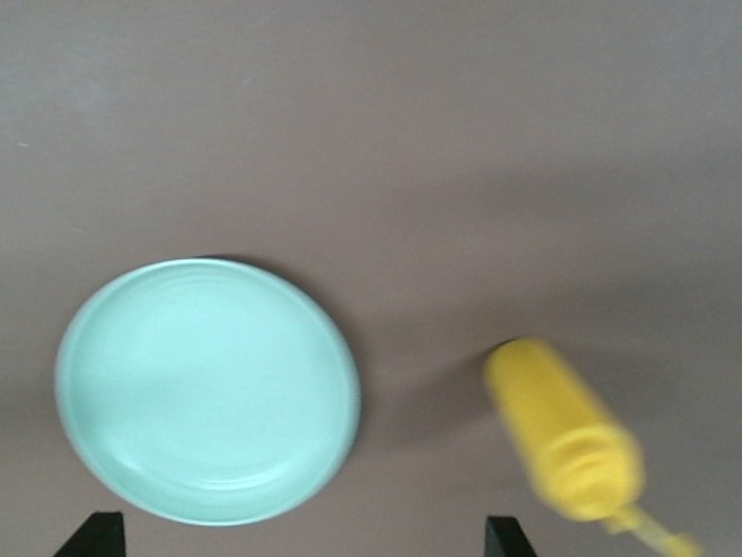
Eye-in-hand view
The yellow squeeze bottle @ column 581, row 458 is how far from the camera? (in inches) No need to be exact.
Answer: 11 in
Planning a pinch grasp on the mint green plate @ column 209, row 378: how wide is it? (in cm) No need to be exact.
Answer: 20 cm
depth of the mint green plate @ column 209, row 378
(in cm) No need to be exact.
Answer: 43 cm
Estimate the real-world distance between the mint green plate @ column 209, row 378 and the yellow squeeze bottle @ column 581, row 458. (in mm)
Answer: 254 mm
